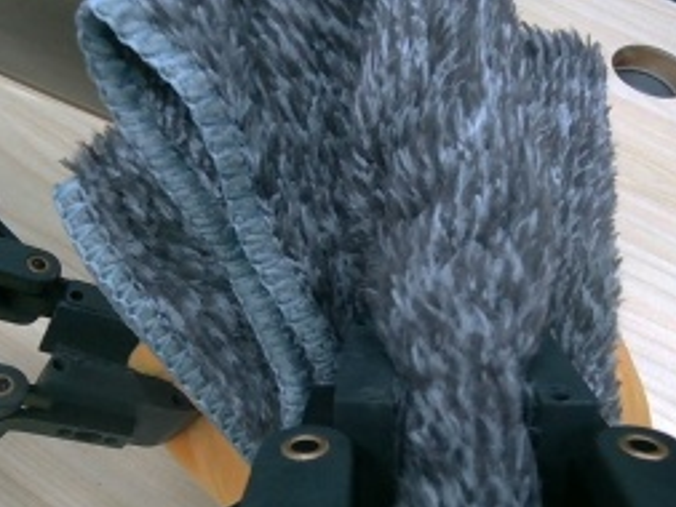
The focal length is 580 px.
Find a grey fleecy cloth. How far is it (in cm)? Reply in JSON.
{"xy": [348, 166], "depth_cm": 9.4}
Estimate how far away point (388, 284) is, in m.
0.09
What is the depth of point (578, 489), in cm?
7.5
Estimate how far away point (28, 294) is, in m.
0.14
